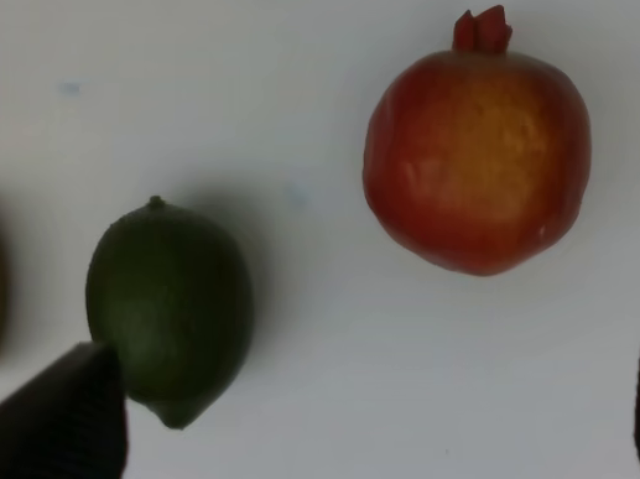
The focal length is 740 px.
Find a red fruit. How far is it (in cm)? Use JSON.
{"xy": [477, 165], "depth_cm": 23.0}
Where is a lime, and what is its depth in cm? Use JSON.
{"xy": [170, 307], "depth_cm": 25.7}
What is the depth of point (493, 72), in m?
0.236
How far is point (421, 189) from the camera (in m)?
0.237
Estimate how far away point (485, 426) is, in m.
0.295
